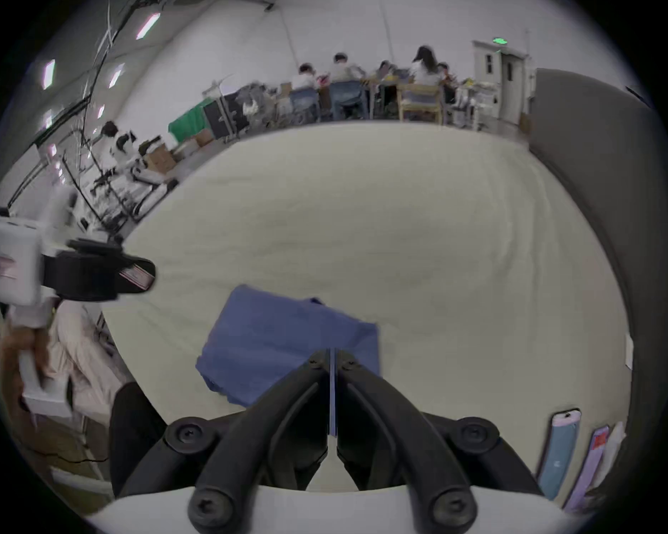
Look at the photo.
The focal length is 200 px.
(1) Ranking point (365, 181) and point (252, 258) by distance from the camera, which comes out farther? Tell me briefly.
Solution: Point (365, 181) is the more distant one.
(2) Ranking point (300, 92) and point (426, 202) by distance from the camera, which comes out farther? Tell me briefly.
Solution: Point (300, 92) is the more distant one.
(3) Ranking point (483, 138) and point (484, 202) by distance from the camera, which comes out farther? Tell me briefly.
Solution: Point (483, 138) is the more distant one.
(4) Please report the distance between the lens and point (250, 141). Give it in meters. Tell me briefly.
Solution: Its depth is about 1.224 m.
(5) Measure the straight-line distance from point (426, 202) to point (484, 202). Give it in meters. Tell me briefly.
Solution: Just about 0.157 m.
(6) Taking depth into account, what's the distance between point (483, 138) and point (365, 181), in meters? Tell me briefly.
Solution: I get 0.832 m.
